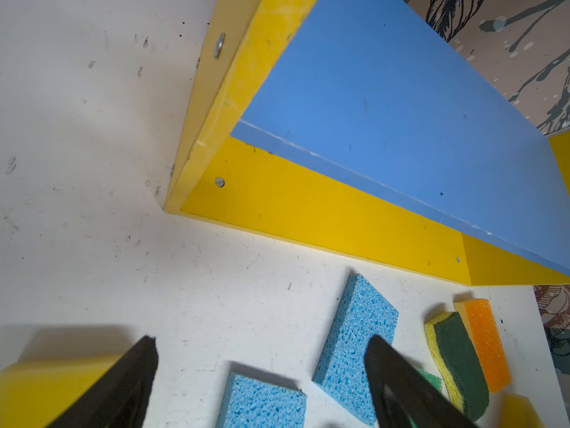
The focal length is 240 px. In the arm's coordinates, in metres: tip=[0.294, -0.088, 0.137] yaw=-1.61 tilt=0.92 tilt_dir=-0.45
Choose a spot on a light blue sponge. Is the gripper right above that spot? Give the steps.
Light blue sponge: at (366, 317)
Going straight down, the gripper lands at: (184, 324)
Gap right in the picture: about 0.198 m
Gap up in the picture: about 0.001 m
Picture right, in the arm's axes = (cos(yaw), sin(yaw)) = (cos(-1.61), sin(-1.61)) = (-0.039, -0.999)
Picture up, in the arm's axes = (-sin(yaw), cos(yaw)) = (0.999, -0.039)
Move = gap right * picture right + gap up * picture up = 0.198 * (-0.039, -0.999) + 0.001 * (0.999, -0.039) = (-0.007, -0.198) m
Goal = tip + move = (0.294, -0.088) + (-0.007, -0.198) = (0.287, -0.286) m
Distance to move = sqrt((-0.007)^2 + (-0.198)^2) = 0.198 m
Lined up (within 0.02 m)? 0.198 >= 0.02, so no
